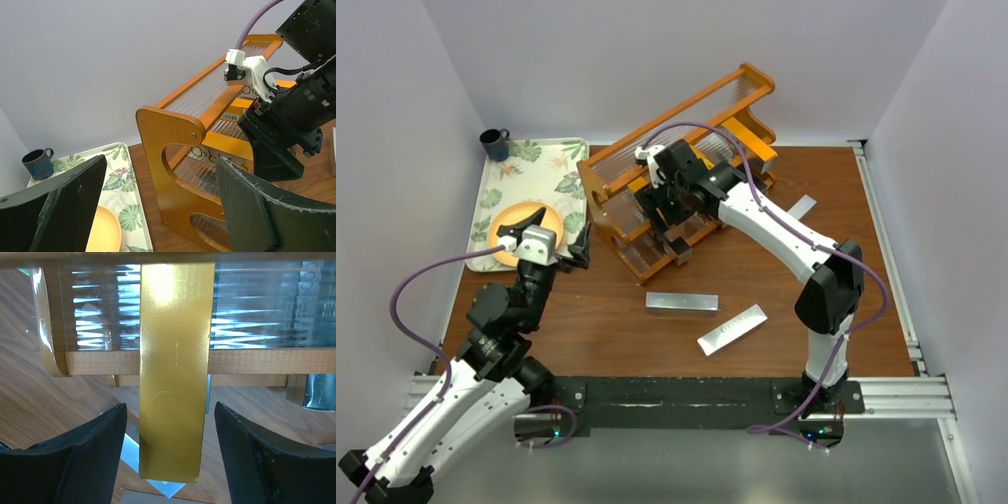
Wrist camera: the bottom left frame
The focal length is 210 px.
Taking its longest dimension, the orange-gold toothpaste carton near (175, 373) measures about thirteen centimetres.
From the lens, the orange-gold toothpaste carton near (175, 373) is about twelve centimetres away.
The width of the orange-gold toothpaste carton near (175, 373) is four centimetres.
